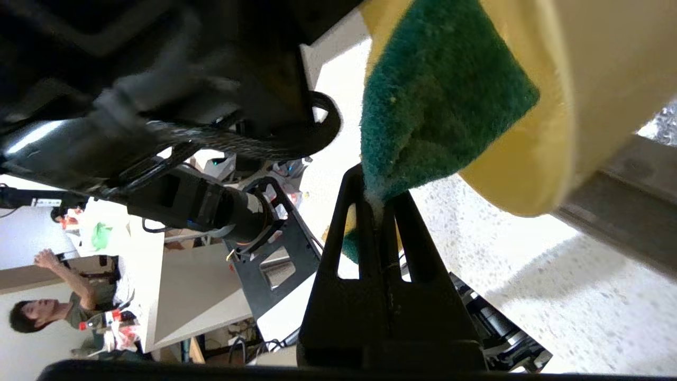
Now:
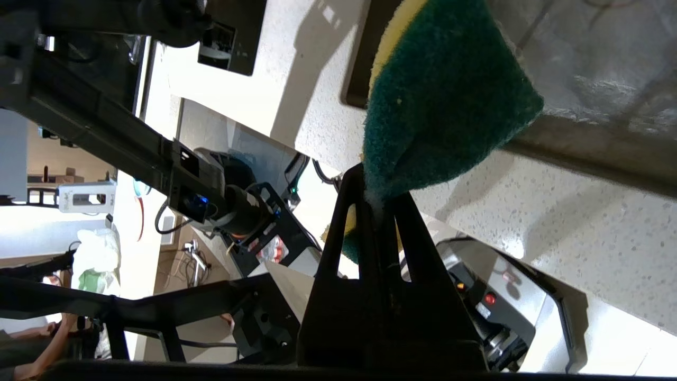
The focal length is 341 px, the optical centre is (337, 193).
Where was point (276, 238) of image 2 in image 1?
[282, 248]
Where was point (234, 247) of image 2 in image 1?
[235, 255]
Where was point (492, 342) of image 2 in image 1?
[511, 339]
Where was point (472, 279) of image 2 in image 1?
hidden
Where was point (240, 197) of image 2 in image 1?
[239, 204]
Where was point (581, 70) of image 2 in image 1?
out of view
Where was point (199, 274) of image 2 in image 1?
hidden
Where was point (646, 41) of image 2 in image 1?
out of view
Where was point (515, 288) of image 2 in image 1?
hidden
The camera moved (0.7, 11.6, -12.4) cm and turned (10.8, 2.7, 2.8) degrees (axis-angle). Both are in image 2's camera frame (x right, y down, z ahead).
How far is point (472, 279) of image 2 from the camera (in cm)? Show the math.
Match in image 1: hidden, so can't triangulate
Depth ~ 98.3 cm
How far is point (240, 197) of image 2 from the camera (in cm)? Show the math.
Match in image 1: (239, 204)
Lens distortion: small
Without the rotation = (239, 204) rotated by (-10.8, -2.7, -2.8) degrees = (221, 276)
Disparity in y = 276 - 197 = 79 px
Pixels from centre = 276 - 193 = 83 px
Depth = (focal length * move down - pixels from centre * move ahead) / disparity = (341 * 11.6 - 83 * (-12.4)) / 79 = (3955.6 - (-1029.2)) / 79 = 4984.8 / 79 = 63.1 cm
